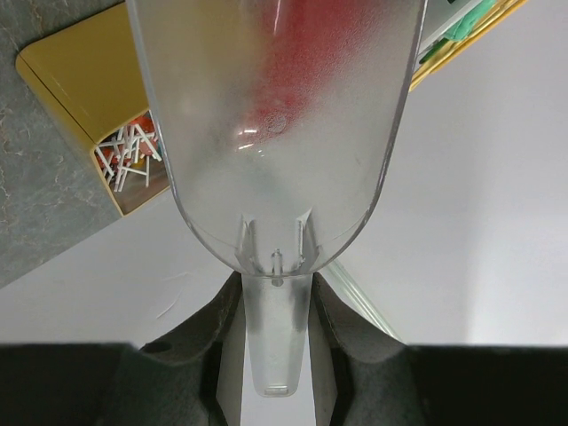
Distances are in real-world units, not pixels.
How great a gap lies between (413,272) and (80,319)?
2.093 feet

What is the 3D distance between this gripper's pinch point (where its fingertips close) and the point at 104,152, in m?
0.18

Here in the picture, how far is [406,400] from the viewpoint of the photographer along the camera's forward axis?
37 mm

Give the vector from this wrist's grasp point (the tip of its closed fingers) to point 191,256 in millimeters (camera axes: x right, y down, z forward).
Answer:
(-168, 59, 496)

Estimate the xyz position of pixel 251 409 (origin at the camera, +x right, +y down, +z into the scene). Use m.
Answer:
(-0.052, 0.331, 0.582)

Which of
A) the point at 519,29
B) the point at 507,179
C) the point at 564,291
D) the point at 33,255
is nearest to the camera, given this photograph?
the point at 33,255

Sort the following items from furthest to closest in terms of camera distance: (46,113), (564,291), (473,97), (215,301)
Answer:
1. (564,291)
2. (473,97)
3. (46,113)
4. (215,301)

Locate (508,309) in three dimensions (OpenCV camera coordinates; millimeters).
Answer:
(450, 191, 685)

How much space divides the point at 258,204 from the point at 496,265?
2.275 feet

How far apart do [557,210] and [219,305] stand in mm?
650

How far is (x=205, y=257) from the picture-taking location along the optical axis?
66.4 centimetres

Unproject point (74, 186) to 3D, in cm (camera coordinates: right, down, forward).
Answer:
(-19.2, -2.5, 31.8)

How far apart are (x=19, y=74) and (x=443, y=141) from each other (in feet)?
1.91

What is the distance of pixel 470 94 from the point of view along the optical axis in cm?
52.8

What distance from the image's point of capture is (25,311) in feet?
1.49

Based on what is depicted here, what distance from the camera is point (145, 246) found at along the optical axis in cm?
59.6

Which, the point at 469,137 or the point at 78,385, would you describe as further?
the point at 469,137

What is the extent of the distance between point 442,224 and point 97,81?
64.9 cm

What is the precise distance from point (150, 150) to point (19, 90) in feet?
0.42

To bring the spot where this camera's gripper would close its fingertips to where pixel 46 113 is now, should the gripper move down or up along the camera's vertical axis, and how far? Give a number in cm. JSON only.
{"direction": "up", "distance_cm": 7.9}

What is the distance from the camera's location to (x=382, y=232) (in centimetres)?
74.9

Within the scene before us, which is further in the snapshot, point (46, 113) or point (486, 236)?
point (486, 236)

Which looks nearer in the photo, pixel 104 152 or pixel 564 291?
pixel 104 152

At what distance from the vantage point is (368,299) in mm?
862

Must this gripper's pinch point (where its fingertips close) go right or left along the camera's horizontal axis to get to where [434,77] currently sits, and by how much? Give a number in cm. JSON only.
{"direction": "right", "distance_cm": 24.0}

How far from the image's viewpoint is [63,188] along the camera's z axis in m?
0.30

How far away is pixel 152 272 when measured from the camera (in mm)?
588
